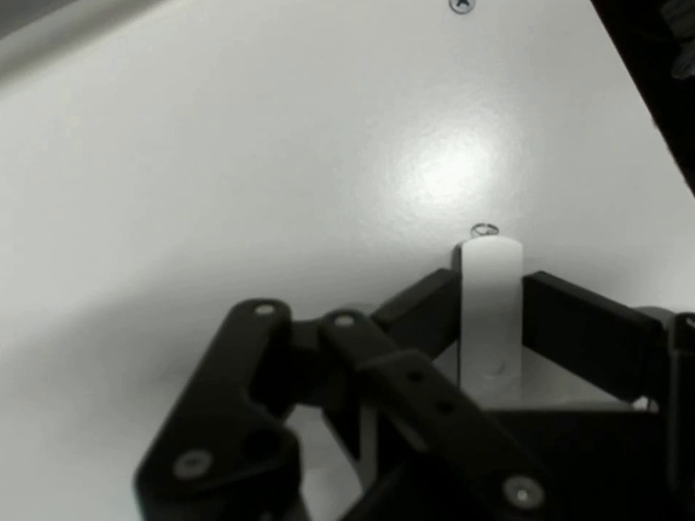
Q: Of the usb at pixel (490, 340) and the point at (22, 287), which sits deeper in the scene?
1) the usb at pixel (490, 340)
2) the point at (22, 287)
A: 2
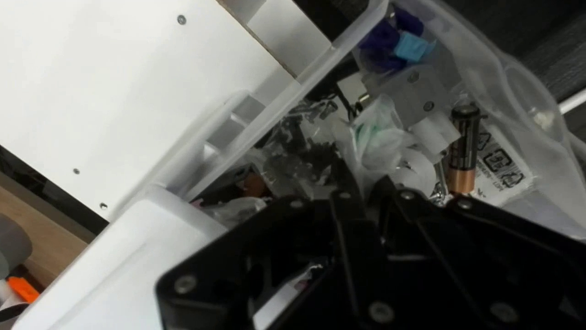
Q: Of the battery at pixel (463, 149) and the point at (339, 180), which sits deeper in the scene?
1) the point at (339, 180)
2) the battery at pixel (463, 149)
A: 2
